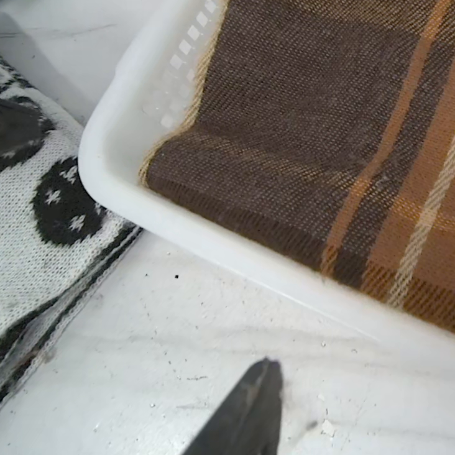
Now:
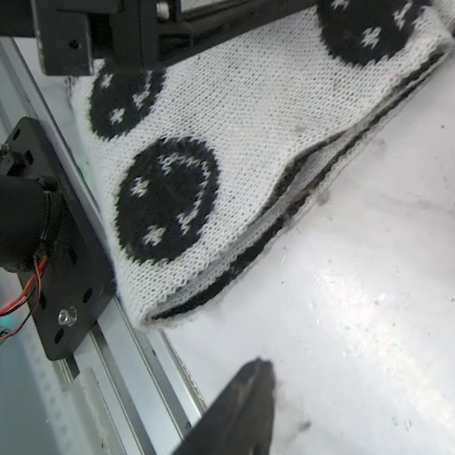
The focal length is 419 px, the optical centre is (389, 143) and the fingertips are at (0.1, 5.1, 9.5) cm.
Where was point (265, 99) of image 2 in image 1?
out of view
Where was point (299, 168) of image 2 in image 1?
[16, 336]
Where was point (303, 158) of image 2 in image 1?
[17, 327]
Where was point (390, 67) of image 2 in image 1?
[92, 242]
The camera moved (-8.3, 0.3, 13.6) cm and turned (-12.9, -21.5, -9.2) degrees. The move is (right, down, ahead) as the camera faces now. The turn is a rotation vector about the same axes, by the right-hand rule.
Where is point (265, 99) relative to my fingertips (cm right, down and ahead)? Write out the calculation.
In image 1: out of view, so can't triangulate
Depth by eye ≈ 23.1 cm
Right of the camera = (x - centre x) * depth / focal length = (265 - 389) * 23.1 / 419 = -6.8 cm
Down from the camera = (y - centre y) * depth / focal length = (99 - 143) * 23.1 / 419 = -2.4 cm
Offset = (right, down, depth) - fingertips = (-6.8, -2.4, 23.1) - (0.1, 5.1, 9.5) = (-6.9, -7.5, 13.6) cm
If I closed now, would that point be between the fingertips? no
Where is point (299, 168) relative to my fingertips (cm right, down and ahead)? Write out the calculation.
In image 1: (16, 336)
Lens distortion: small
Without the rotation = (16, 336) rotated by (12.9, 21.5, 9.2) degrees = (234, 169)
Shift in x = 234 - 299 = -65 px
Pixels from centre = 234 - 389 = -155 px
Depth = (focal length * move right - pixels from centre * move ahead) / shift = (419 * (-8.3) - (-155) * 13.6) / (-65) = (-3477.7 - (-2108)) / (-65) = -1369.7 / (-65) = 21.1 cm
Right of the camera ≈ -4.5 cm
Down from the camera ≈ 1.1 cm
Offset = (right, down, depth) - fingertips = (-4.5, 1.1, 21.1) - (0.1, 5.1, 9.5) = (-4.6, -4.0, 11.6) cm
If I closed now, would that point be between the fingertips? no
